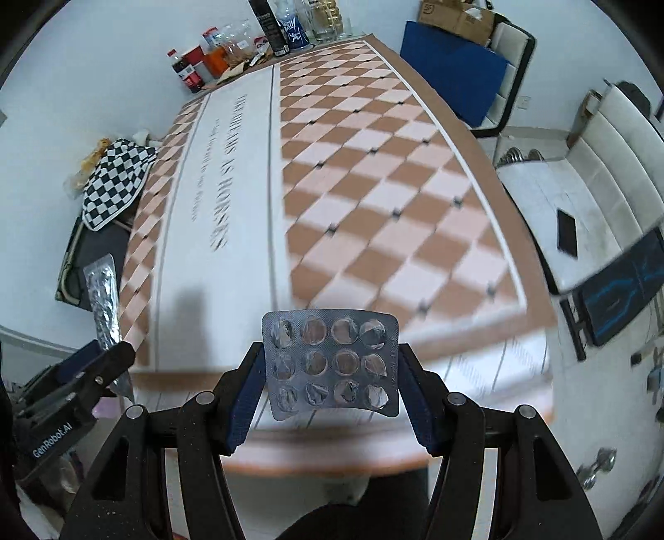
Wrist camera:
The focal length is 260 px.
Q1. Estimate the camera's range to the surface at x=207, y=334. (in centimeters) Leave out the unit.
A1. 30

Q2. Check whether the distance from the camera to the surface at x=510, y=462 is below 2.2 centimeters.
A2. No.

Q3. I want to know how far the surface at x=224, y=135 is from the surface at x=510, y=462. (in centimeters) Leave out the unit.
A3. 58

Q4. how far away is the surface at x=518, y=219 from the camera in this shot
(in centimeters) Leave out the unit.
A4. 24

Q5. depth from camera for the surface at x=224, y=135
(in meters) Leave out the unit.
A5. 0.43

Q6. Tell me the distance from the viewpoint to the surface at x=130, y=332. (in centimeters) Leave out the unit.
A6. 34

